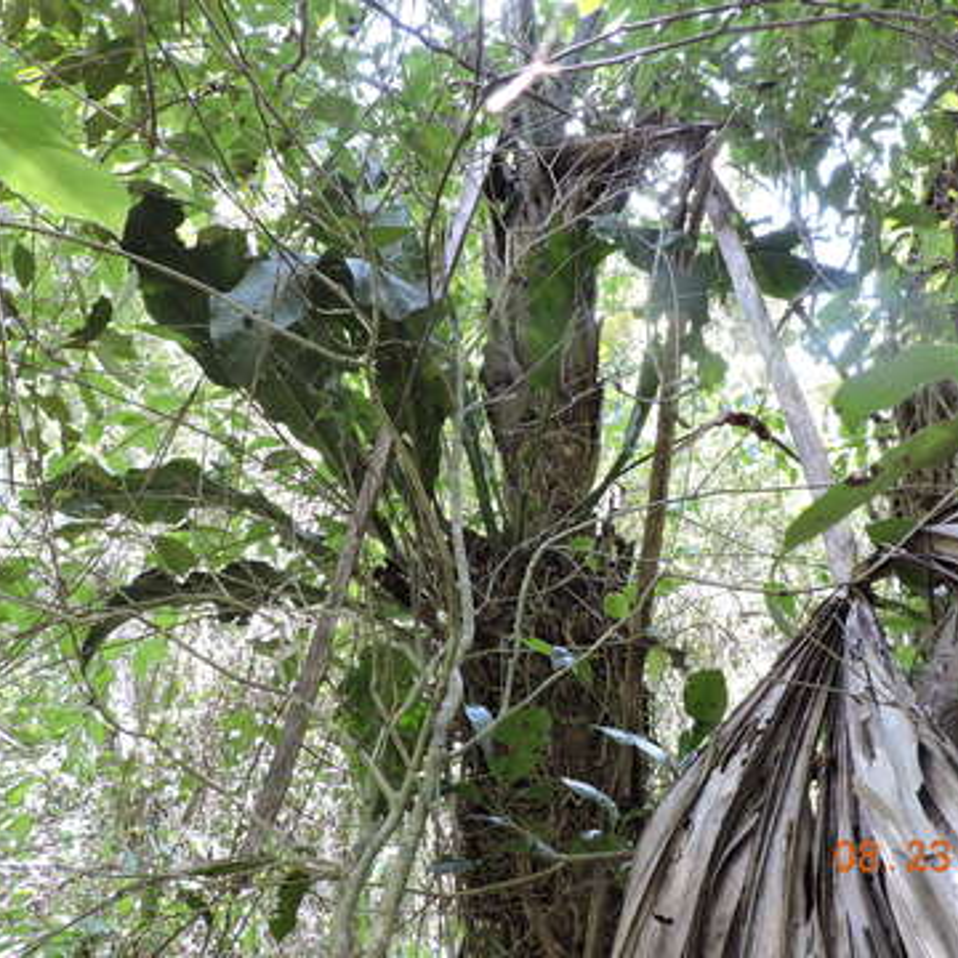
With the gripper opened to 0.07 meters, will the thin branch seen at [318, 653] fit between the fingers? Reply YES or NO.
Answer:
YES
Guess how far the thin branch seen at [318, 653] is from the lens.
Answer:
around 2.15 meters
